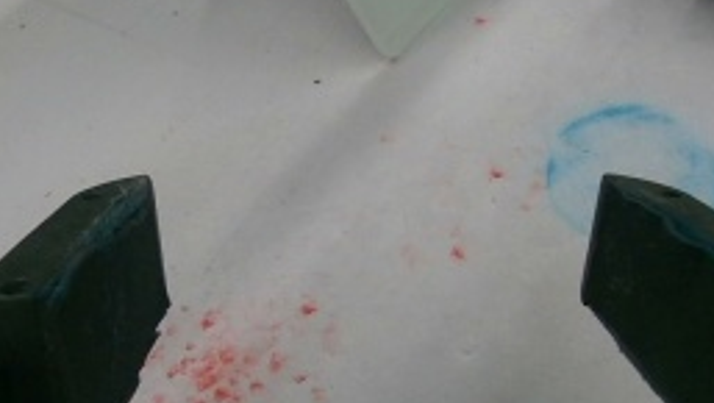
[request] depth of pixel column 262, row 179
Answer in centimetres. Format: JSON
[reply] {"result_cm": 21.4}
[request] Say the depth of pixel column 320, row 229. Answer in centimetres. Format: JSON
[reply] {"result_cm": 19.3}
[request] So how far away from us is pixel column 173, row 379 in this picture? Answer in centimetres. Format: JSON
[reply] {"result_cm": 17.5}
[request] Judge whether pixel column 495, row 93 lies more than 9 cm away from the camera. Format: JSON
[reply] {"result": true}
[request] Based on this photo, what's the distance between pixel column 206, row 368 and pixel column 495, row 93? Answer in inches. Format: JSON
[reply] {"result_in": 5.0}
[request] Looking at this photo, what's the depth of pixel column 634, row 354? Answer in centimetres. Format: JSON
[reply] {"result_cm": 9.8}
